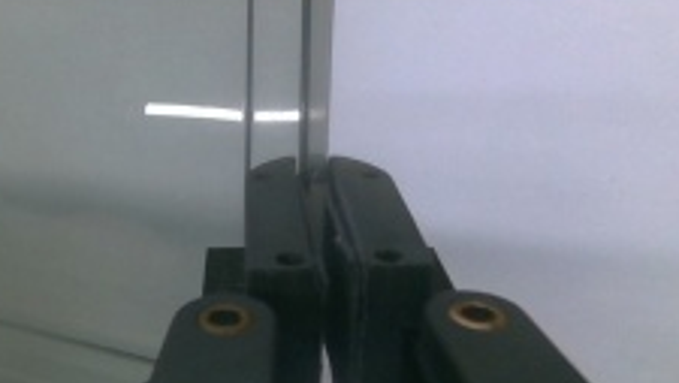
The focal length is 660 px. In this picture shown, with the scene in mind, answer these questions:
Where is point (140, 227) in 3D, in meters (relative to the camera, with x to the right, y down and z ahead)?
(-0.049, 0.009, 0.156)

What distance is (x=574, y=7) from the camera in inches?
8.81

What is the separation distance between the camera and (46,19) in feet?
0.480

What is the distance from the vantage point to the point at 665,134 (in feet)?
0.617

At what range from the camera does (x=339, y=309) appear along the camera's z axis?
0.083 m

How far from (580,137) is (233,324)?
14.6cm

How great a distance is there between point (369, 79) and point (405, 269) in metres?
0.146

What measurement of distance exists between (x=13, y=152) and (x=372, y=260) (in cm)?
11.9

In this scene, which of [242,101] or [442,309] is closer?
[442,309]

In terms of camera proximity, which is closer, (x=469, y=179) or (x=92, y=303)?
(x=92, y=303)

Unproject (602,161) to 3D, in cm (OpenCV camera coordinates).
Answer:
(6.9, -0.8, 18.6)

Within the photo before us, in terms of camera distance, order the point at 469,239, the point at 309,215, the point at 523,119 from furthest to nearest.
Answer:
1. the point at 523,119
2. the point at 469,239
3. the point at 309,215

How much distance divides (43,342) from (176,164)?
0.059 m

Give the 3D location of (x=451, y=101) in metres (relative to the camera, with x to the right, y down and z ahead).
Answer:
(0.033, -0.028, 0.206)

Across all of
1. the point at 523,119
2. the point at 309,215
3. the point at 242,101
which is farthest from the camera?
the point at 523,119

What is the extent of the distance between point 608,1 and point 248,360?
0.663 feet

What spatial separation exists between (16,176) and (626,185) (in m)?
0.157

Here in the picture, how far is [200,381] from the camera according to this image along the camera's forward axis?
6.0 centimetres

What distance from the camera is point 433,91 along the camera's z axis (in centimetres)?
20.9

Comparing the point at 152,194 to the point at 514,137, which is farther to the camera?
the point at 514,137

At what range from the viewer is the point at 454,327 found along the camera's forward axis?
2.78 inches

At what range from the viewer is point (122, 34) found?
0.144 m

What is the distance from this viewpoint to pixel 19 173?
0.158 metres
